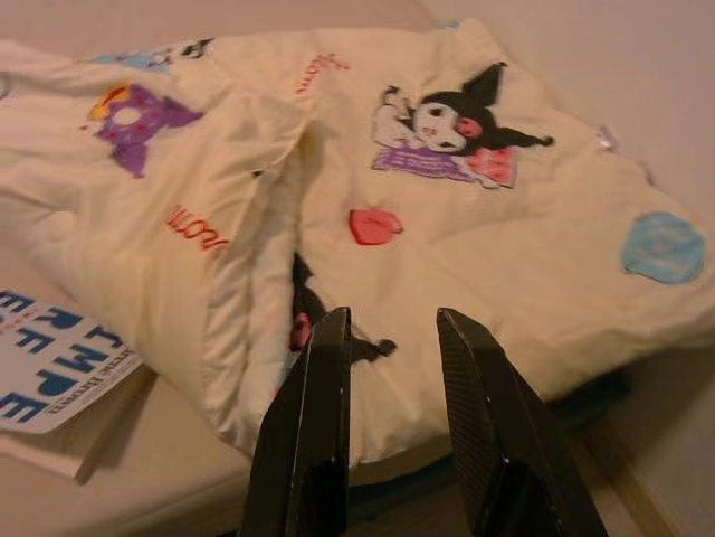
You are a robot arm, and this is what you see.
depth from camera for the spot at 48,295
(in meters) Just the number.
0.512

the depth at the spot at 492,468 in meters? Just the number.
0.071

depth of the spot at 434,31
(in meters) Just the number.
0.826

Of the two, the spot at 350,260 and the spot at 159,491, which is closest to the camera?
spot at 159,491

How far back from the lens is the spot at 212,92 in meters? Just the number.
0.551

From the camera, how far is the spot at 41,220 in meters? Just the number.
0.487

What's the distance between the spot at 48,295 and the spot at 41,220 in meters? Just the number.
0.085

